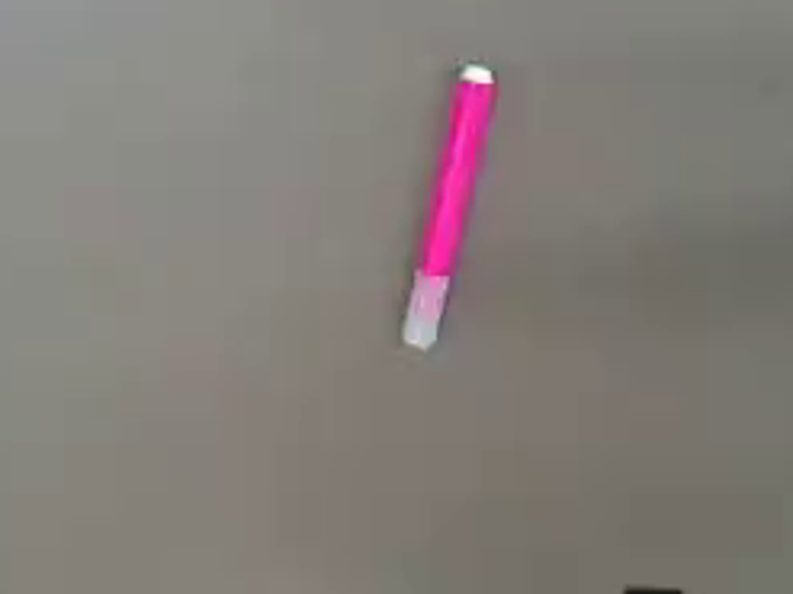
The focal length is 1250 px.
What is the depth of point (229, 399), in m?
0.599
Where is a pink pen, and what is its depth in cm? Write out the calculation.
Location: (473, 81)
Endpoints: (419, 349), (481, 66)
Span in the image = √((481 - 419)² + (349 - 66)²) = 290 px
Physical span ≈ 13.3 cm
Distance = focal length · physical span / span in the image = 1250 · 13.3 / 290 = 57.3 cm
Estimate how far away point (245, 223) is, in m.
0.582
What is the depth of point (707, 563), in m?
0.604
